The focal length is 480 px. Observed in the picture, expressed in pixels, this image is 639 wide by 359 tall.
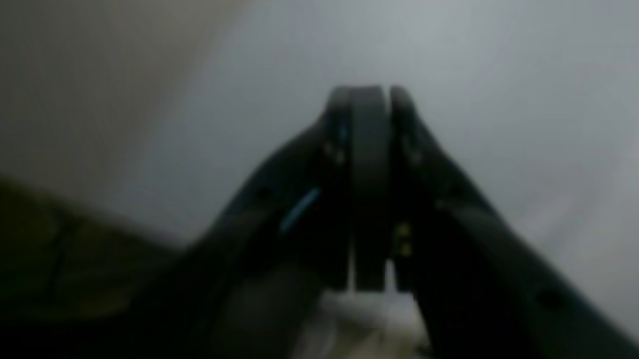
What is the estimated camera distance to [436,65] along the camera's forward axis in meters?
0.208

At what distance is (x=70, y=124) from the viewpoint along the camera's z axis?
0.280m

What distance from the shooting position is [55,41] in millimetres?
291

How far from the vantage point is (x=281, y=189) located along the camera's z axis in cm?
8.5

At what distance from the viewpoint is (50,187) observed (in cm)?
27.9

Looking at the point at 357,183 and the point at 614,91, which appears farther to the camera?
the point at 614,91

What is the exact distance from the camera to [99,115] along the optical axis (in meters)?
0.273

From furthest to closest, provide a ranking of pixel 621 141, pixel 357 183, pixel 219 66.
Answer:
pixel 219 66, pixel 621 141, pixel 357 183

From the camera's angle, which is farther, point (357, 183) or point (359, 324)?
point (359, 324)

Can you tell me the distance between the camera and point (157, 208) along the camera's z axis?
0.254 meters

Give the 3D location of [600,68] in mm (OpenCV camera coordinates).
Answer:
(114, -45, 181)

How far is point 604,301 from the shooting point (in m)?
0.176

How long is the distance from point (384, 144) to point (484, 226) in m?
0.032

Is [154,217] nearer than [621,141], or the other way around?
[621,141]

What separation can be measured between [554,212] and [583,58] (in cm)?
6.4

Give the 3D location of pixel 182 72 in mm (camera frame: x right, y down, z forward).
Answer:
(-71, -57, 257)

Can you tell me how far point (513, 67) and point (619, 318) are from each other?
106 millimetres

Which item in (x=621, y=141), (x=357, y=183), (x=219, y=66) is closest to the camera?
(x=357, y=183)

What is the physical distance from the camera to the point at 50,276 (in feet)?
1.745

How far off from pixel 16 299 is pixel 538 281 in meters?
0.545

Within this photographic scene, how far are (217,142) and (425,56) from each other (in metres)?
0.111

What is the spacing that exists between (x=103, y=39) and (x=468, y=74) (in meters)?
0.203

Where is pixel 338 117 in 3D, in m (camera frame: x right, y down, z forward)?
(0.004, -0.014, 0.105)
